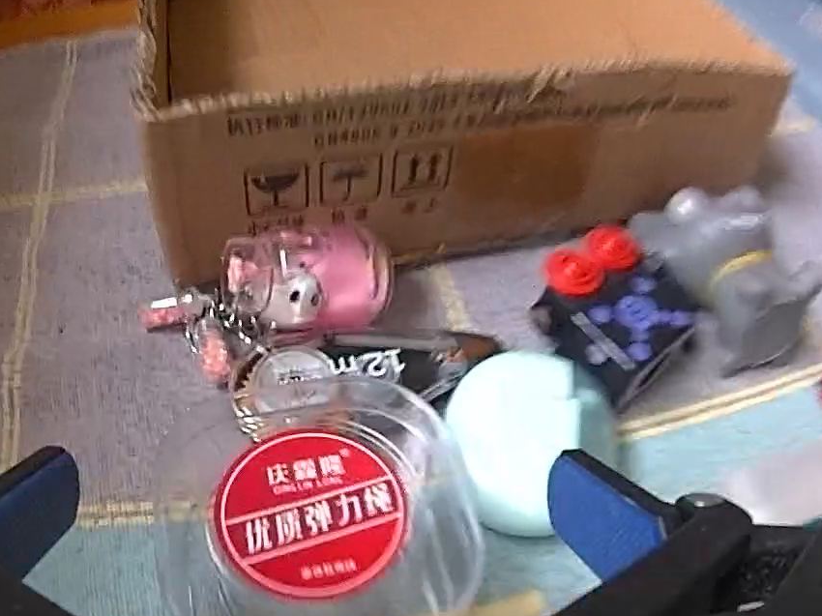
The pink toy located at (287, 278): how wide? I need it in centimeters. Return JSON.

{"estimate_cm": 3.3}

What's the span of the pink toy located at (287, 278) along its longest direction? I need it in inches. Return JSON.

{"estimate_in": 2.2}

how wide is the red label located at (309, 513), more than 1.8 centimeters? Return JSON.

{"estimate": true}

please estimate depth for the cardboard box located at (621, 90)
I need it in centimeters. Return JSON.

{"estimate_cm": 22.9}

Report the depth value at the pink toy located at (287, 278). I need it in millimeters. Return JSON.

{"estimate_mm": 227}

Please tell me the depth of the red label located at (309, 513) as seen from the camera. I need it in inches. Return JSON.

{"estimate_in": 6.3}

